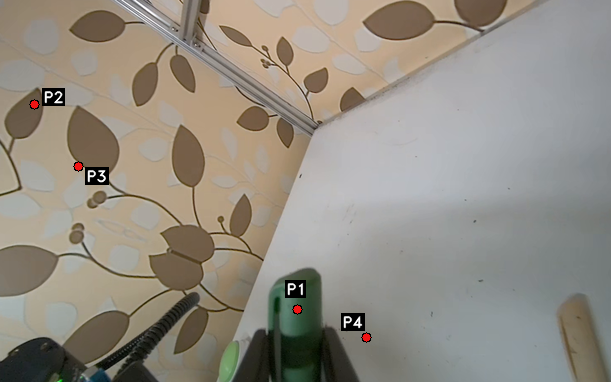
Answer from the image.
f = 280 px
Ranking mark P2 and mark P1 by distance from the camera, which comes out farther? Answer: Mark P2.
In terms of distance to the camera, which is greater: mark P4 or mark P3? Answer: Mark P3.
